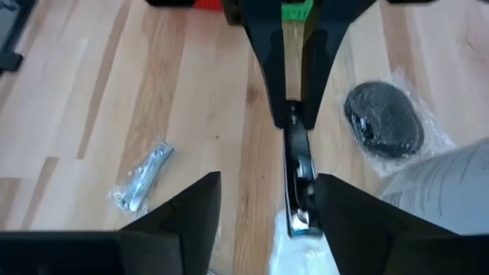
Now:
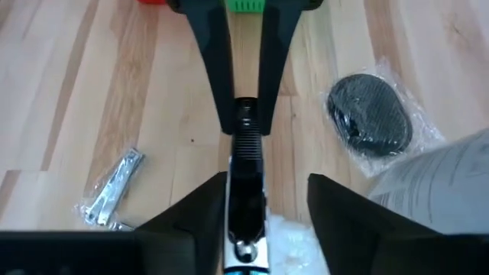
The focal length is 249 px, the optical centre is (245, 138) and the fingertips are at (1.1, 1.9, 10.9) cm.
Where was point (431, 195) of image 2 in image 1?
[441, 194]
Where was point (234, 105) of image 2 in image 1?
[285, 106]
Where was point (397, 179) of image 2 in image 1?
[409, 179]
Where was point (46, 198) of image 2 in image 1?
[81, 184]
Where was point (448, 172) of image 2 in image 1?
[457, 174]
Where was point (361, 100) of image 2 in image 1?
[377, 105]
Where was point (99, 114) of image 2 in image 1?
[131, 110]
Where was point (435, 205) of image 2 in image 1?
[445, 202]
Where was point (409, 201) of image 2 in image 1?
[421, 198]
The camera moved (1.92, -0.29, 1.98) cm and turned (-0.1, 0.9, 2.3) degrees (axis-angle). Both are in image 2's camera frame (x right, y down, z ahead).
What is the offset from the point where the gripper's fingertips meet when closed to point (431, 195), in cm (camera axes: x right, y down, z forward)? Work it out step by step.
Same point in image 1: (441, 194)
Lens distortion: small, but the parallax is too slight for a reliable depth
Depth by eye ≈ 13.4 cm
Right of the camera = (x - centre x) × depth / focal length = (431 - 245) × 13.4 / 249 = 10.0 cm
Down from the camera = (y - centre y) × depth / focal length = (195 - 138) × 13.4 / 249 = 3.1 cm
From the fingertips = (right, down, depth) - fingertips = (10.0, 3.1, 13.4) - (1.1, 1.9, 10.9) = (8.9, 1.2, 2.5) cm
Between the fingers? no
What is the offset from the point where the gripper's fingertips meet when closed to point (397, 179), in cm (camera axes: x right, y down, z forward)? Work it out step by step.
Same point in image 1: (409, 179)
Lens distortion: small
With the camera's turn undone = (409, 179) rotated by (0.1, -0.9, -2.3) degrees = (405, 172)
Shift in x = 405 - 397 = 8 px, too small to triangulate
Depth by eye ≈ 18.3 cm
Right of the camera ≈ 11.3 cm
Down from the camera ≈ 3.1 cm
From the fingertips = (right, down, depth) - fingertips = (11.3, 3.1, 18.3) - (1.1, 1.9, 10.9) = (10.2, 1.2, 7.4) cm
Between the fingers? no
